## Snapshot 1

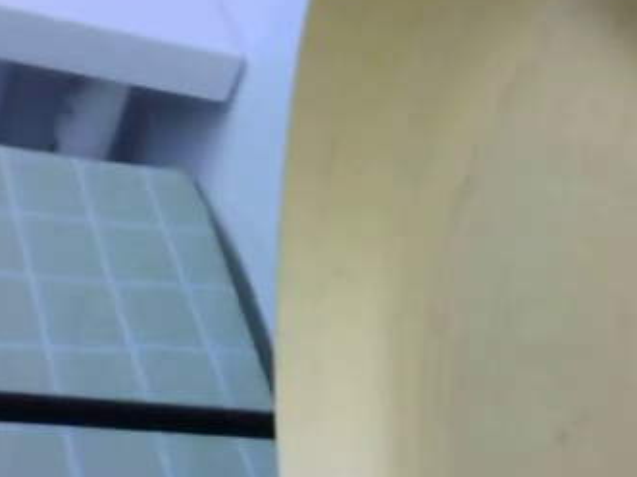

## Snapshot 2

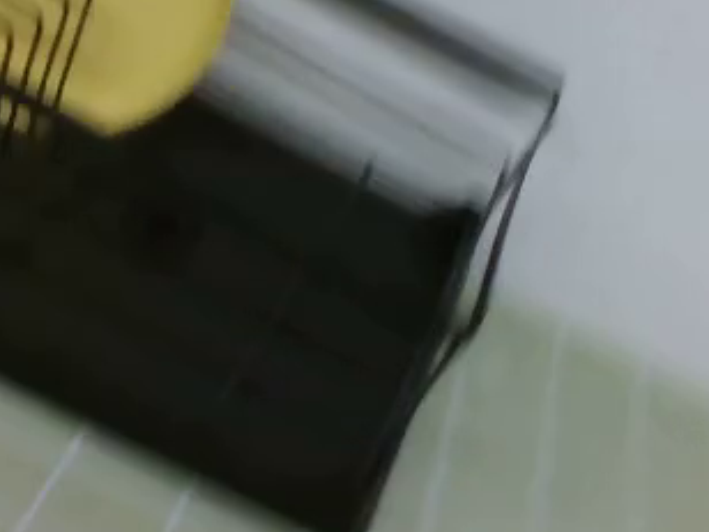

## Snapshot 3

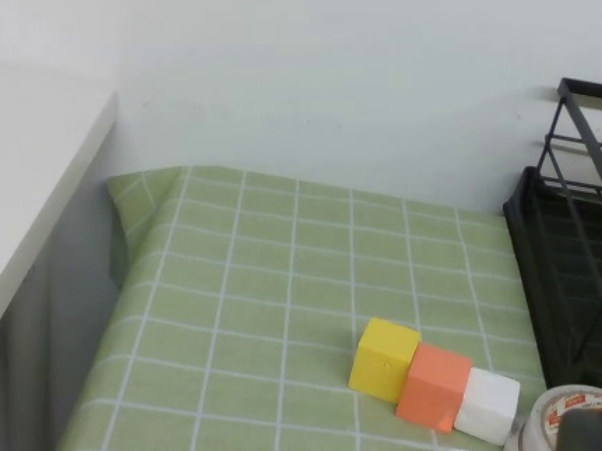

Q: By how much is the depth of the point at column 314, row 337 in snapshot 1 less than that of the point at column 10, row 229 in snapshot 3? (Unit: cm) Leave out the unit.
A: 35.4
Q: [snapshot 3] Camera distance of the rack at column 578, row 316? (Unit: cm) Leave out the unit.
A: 62.9
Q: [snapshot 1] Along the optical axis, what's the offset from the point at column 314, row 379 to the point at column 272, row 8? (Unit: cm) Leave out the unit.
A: 44.2
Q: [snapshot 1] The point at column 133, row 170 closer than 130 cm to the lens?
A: yes
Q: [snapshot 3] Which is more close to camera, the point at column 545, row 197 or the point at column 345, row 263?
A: point at column 345, row 263
